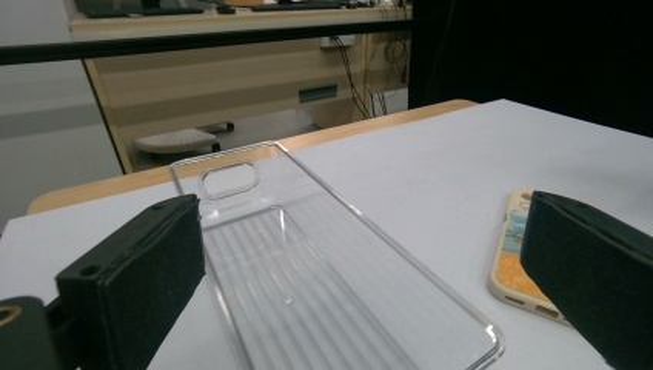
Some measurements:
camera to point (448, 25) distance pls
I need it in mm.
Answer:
1408 millimeters
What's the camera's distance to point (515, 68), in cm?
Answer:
140.6 centimeters
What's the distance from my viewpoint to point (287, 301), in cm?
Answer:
24.8 centimeters
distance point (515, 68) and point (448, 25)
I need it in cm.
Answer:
33.5 centimeters
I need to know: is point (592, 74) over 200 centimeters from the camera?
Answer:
nope
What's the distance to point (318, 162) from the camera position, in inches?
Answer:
17.8 inches
